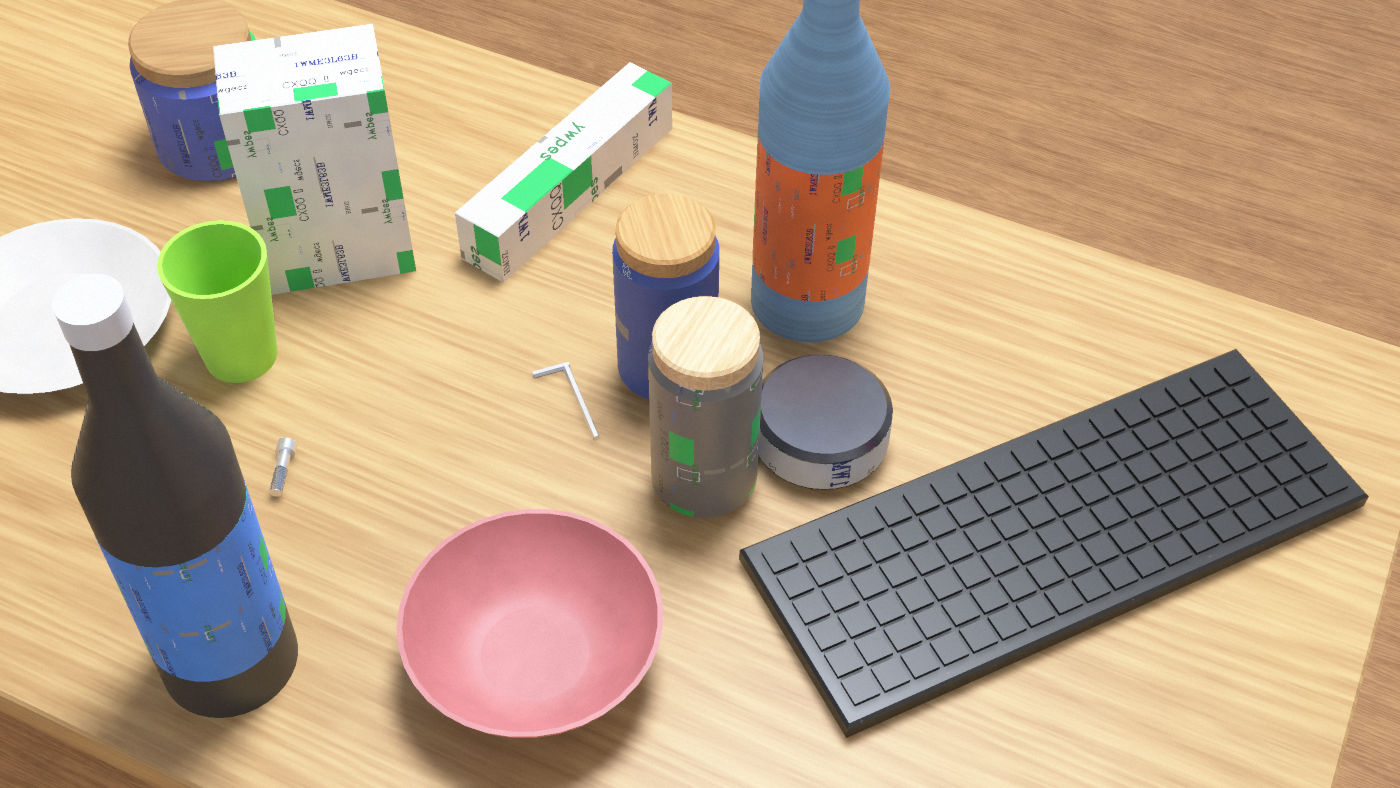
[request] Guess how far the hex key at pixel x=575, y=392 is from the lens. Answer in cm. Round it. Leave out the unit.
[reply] 110
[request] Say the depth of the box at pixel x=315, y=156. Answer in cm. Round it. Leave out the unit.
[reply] 107
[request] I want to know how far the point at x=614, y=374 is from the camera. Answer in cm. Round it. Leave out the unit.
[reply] 111
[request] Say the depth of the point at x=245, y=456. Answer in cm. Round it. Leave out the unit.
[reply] 107
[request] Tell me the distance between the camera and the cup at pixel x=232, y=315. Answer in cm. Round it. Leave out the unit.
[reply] 105
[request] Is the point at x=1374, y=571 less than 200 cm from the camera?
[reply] yep
